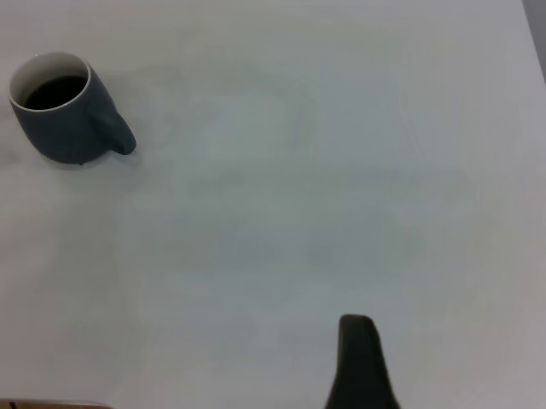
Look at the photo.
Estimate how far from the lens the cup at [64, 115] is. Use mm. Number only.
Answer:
498
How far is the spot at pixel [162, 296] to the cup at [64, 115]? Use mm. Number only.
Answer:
196
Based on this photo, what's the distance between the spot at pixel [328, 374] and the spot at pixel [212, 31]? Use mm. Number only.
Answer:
446
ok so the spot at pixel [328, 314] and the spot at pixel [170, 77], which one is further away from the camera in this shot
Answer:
spot at pixel [170, 77]
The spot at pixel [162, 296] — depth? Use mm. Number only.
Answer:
494
